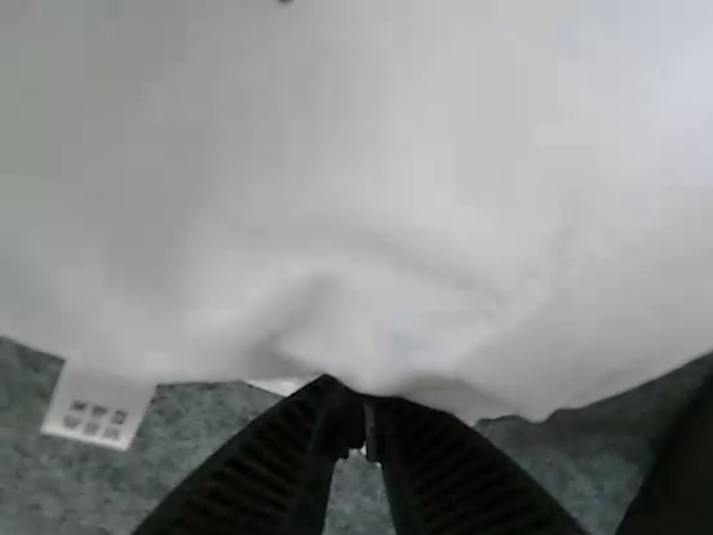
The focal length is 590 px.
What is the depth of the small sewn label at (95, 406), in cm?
13.3
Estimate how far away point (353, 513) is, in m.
0.144
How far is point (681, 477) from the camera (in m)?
0.119
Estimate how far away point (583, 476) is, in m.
0.128
